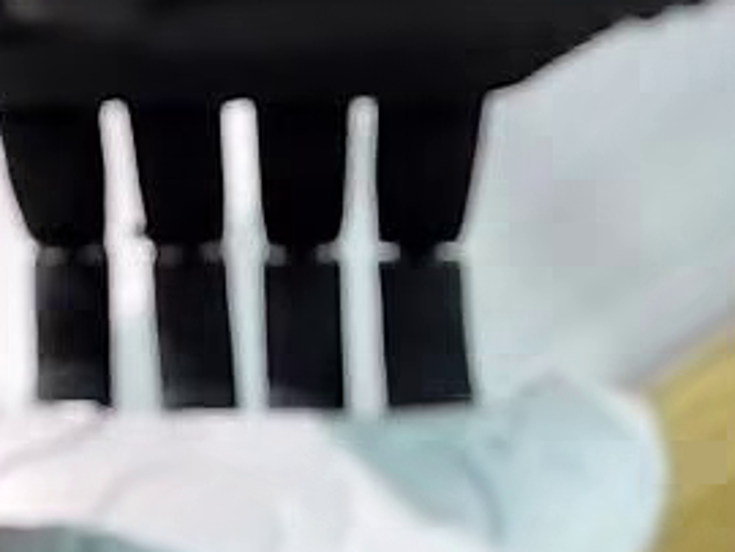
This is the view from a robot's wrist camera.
Question: Compute the depth of the point at (428, 469) in camera coordinates.
1: 18.1 cm 2: 2.4 cm 3: 9.2 cm 4: 4.6 cm
Answer: 3

Question: Guess how far the point at (148, 110) is from the lens.
1: 6.0 cm 2: 14.6 cm 3: 9.3 cm
Answer: 3

Question: hey which is further back, the point at (600, 409) or the point at (189, 58)
1: the point at (189, 58) 2: the point at (600, 409)
Answer: 2

Question: How far is the point at (428, 469) away from the point at (148, 110)?
1: 5.2 cm 2: 2.7 cm 3: 10.0 cm
Answer: 1

Question: Estimate the real-world distance between the point at (600, 409) and the point at (132, 504).
1: 2.7 cm 2: 1.8 cm 3: 3.9 cm 4: 5.7 cm
Answer: 4

Question: depth of the point at (475, 469)
1: 2.0 cm 2: 4.3 cm 3: 9.3 cm 4: 0.9 cm
Answer: 3

Question: Need depth of the point at (273, 518) from the camera.
1: 9.0 cm 2: 16.0 cm
Answer: 1

Question: The point at (132, 504) is how far from the camera?
1: 15.9 cm 2: 5.1 cm 3: 9.0 cm
Answer: 3

